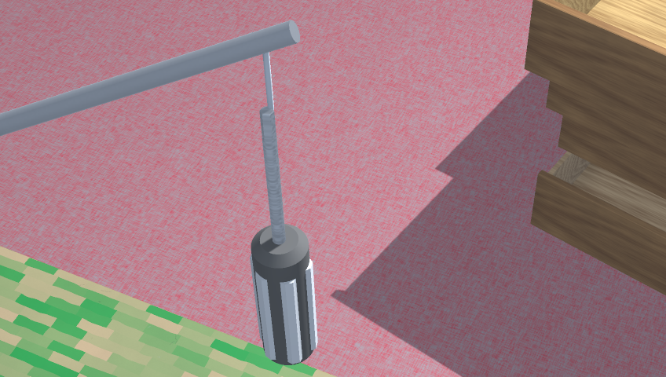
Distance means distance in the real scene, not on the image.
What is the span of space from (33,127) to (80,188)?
20.2cm

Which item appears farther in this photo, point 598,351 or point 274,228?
point 598,351

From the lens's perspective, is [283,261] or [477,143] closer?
[283,261]

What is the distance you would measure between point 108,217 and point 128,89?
1829mm

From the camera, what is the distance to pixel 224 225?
6.846 feet

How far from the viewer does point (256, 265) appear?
0.360 m

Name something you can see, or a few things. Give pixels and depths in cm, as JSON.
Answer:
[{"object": "screwdriver", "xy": [282, 270], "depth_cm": 35.6}]

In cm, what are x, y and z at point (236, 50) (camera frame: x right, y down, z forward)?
(-2.5, -3.6, 30.2)

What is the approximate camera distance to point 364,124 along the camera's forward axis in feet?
7.387

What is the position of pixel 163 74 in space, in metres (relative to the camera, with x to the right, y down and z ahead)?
(-0.045, -0.031, 0.310)

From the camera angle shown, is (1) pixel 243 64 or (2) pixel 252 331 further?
(1) pixel 243 64

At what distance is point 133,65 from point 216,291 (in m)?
0.623

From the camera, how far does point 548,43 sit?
1485 mm

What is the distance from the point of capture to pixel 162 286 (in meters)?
1.998

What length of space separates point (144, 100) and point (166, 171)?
204 mm

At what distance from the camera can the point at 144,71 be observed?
1.026 ft

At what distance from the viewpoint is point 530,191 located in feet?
6.964

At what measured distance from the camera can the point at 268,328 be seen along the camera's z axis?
0.380 m
